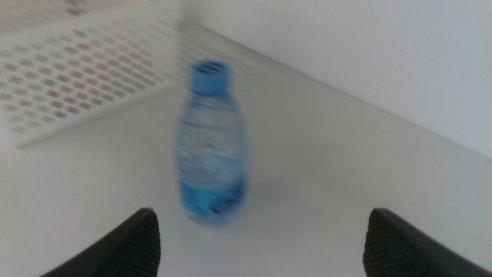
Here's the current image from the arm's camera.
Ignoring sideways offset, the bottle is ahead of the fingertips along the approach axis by 15.4 cm.
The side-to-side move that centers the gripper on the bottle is 3.5 cm left.
